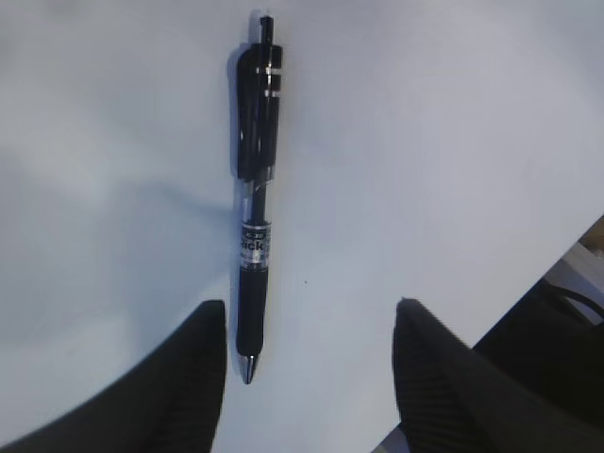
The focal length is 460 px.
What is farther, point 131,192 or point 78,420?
point 131,192

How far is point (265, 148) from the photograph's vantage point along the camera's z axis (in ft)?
0.556

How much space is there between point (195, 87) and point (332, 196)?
68 millimetres

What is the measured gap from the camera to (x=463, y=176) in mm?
199

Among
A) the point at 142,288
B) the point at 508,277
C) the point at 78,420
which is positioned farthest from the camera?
the point at 508,277

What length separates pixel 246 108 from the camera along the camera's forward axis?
0.543 feet

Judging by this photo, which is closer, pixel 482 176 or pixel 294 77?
pixel 294 77

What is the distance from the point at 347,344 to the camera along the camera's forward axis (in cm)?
21.2

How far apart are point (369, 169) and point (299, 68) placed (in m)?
0.049

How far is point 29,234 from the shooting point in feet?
0.559

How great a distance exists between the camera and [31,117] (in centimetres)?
16.0

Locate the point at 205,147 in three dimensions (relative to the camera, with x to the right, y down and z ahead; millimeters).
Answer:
(-37, -24, 174)

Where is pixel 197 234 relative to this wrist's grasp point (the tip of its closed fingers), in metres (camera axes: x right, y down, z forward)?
(-0.044, -0.022, 0.062)

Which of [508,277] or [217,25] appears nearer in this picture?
[217,25]

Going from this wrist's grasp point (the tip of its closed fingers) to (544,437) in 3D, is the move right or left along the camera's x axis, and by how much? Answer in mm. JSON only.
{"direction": "right", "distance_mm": 31}

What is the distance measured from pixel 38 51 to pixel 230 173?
0.245 feet

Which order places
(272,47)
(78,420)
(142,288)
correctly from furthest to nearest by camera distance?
(142,288) > (272,47) > (78,420)

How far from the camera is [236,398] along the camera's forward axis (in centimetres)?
20.8

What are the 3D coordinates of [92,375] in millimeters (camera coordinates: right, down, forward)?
(-85, 67, 191)

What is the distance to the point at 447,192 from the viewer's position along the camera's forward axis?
0.657ft

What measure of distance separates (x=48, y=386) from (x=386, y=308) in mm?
144

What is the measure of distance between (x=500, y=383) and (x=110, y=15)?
0.510 feet

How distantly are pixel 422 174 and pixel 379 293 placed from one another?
0.056 metres

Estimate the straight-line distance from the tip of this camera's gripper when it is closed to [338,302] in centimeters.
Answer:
8.6

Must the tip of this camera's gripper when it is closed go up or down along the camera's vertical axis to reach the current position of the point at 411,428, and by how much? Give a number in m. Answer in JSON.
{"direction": "down", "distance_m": 0.018}

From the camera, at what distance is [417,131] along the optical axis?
0.189 m

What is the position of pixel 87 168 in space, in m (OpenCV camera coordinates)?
(-0.077, -0.015, 0.168)
